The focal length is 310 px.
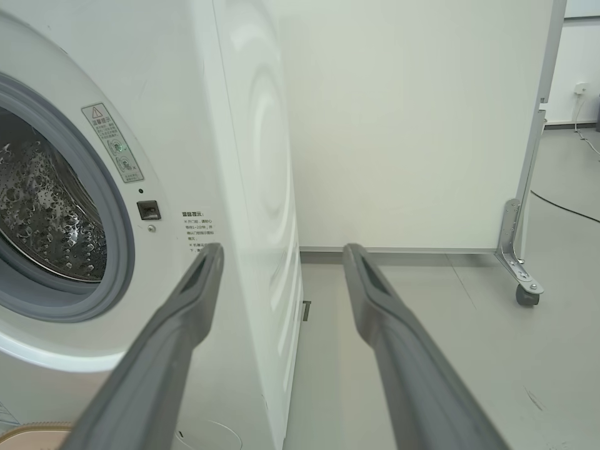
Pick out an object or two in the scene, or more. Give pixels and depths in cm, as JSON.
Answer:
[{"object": "white wheeled partition", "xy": [409, 124], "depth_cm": 77.3}]

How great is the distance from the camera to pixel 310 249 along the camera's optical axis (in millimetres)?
966

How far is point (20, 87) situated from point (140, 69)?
13.5 centimetres

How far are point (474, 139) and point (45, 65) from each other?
2.671 feet

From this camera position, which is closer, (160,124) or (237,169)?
(160,124)

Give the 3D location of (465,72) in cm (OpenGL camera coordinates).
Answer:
(35.1, 32.4, -71.2)

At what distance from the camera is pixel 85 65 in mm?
234

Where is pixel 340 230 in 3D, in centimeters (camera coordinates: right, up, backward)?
(11.5, -1.4, -92.0)

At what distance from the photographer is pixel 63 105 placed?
0.27m

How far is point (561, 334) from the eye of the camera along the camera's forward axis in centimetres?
70.4

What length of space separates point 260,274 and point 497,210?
739 millimetres

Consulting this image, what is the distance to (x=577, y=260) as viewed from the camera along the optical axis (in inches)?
37.81

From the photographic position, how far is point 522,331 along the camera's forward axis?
0.72 metres

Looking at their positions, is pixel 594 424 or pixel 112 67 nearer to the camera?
pixel 112 67

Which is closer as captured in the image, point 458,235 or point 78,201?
point 78,201

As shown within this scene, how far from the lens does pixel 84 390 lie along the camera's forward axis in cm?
41.5

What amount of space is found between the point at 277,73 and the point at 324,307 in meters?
0.57

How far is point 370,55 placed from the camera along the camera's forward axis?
717mm
